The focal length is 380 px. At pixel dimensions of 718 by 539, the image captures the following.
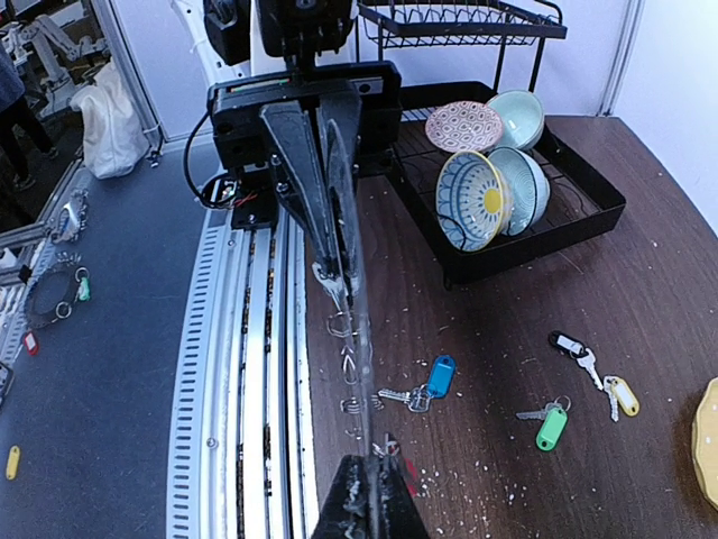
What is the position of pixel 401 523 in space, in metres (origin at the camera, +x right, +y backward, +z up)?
(0.007, -0.062, -0.049)

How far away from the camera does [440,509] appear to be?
0.992 ft

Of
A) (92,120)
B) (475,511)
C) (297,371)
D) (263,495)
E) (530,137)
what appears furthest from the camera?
(92,120)

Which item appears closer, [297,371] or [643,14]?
[297,371]

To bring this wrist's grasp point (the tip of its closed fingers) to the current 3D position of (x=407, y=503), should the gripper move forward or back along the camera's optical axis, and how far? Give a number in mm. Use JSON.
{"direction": "back", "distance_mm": 24}

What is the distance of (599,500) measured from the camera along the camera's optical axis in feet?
0.927

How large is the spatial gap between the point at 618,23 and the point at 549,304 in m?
0.663

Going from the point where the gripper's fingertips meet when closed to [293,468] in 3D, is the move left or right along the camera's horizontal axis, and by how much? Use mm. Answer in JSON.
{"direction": "left", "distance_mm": 71}

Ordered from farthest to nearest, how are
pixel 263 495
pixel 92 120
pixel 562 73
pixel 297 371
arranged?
pixel 562 73
pixel 92 120
pixel 297 371
pixel 263 495

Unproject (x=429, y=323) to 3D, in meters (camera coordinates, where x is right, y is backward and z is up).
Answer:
(0.073, -0.424, -0.065)

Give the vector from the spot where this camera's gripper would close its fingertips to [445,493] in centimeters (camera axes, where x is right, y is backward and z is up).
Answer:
(7.5, -21.9, -15.9)

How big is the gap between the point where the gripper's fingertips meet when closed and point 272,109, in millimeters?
148

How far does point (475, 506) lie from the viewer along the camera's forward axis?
11.81 inches

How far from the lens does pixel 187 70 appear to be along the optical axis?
60.6 centimetres

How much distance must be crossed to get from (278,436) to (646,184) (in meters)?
0.706

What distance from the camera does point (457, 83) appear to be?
2.167 ft

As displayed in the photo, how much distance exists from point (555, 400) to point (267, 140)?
0.367 metres

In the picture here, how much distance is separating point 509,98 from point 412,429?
0.513 meters

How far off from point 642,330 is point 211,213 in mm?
633

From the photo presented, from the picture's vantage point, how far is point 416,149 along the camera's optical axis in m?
0.609

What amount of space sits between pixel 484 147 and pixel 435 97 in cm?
23.3

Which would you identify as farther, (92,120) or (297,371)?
(92,120)

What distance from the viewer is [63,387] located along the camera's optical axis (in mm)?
385

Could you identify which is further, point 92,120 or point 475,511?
point 92,120

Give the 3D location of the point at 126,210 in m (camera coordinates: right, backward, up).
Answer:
(-0.425, -0.586, 0.100)

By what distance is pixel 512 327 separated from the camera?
41.2 cm

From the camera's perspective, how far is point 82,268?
1.655ft
